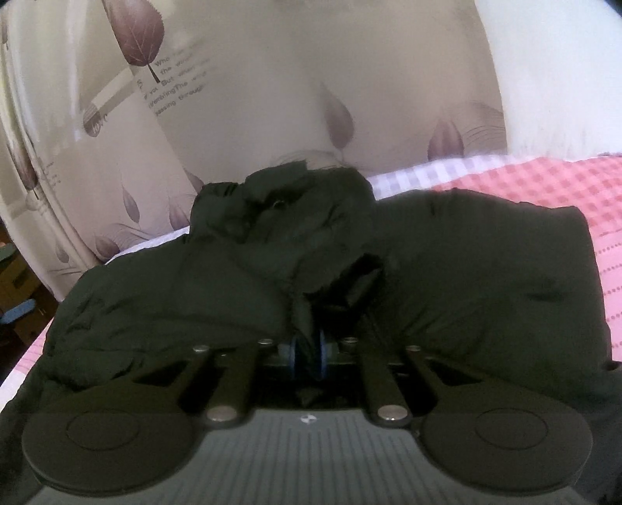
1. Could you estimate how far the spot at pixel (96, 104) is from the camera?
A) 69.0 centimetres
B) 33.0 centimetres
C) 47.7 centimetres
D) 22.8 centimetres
B)
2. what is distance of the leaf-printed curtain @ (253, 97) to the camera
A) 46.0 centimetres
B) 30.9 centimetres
B)
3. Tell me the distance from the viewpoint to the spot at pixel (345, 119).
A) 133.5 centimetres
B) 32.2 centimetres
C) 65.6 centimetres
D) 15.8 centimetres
B)
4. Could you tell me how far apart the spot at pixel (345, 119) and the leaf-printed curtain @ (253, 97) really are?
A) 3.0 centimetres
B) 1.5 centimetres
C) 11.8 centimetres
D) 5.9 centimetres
C)
